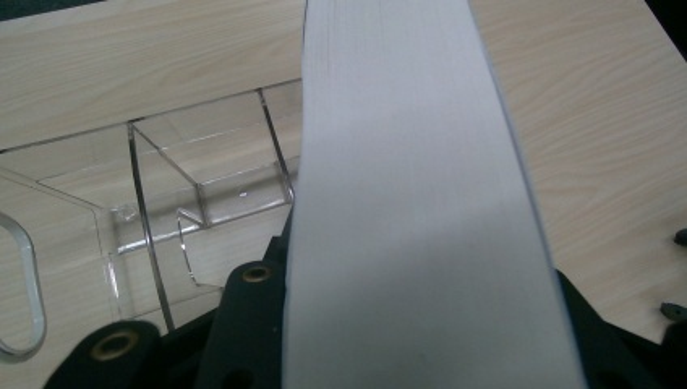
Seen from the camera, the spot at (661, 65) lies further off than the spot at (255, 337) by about 353 millimetres.
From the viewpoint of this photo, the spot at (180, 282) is 210 millimetres away.
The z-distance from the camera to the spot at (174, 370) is 68 millimetres.
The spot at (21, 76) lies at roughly 341 millimetres from the camera.
